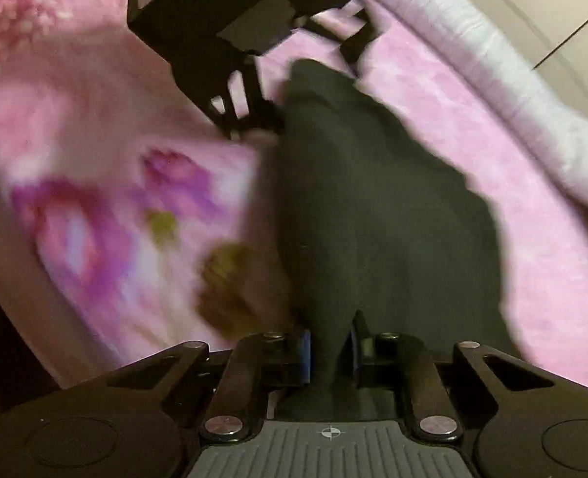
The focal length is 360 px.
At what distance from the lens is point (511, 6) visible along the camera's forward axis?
1.394 meters

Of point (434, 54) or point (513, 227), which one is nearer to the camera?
point (513, 227)

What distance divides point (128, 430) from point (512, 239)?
15.29 inches

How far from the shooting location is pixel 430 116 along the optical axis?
0.391m

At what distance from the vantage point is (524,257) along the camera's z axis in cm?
33.3

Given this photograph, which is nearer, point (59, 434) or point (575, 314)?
point (59, 434)

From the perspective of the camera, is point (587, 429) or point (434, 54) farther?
point (434, 54)

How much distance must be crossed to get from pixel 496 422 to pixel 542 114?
78.3 centimetres

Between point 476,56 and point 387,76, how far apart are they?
1.297 ft

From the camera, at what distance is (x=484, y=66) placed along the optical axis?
0.619m

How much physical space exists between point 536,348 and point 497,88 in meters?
0.592

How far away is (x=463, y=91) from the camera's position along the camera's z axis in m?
0.543

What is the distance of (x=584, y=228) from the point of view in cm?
58.4

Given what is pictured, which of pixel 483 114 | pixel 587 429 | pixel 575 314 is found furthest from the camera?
pixel 483 114

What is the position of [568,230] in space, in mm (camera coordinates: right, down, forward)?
(475, -14, 502)

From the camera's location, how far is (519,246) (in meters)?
0.340

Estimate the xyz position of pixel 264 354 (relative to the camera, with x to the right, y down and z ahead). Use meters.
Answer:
(-0.008, 0.029, 0.090)

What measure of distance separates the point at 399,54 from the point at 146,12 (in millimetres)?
405

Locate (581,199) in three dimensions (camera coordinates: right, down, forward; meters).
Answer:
(0.646, -0.089, 0.632)

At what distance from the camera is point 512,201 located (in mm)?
400

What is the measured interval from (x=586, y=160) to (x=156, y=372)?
0.857 metres

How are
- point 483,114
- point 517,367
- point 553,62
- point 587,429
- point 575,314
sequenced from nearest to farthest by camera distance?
point 587,429 < point 517,367 < point 575,314 < point 483,114 < point 553,62

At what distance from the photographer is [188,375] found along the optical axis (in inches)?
2.96
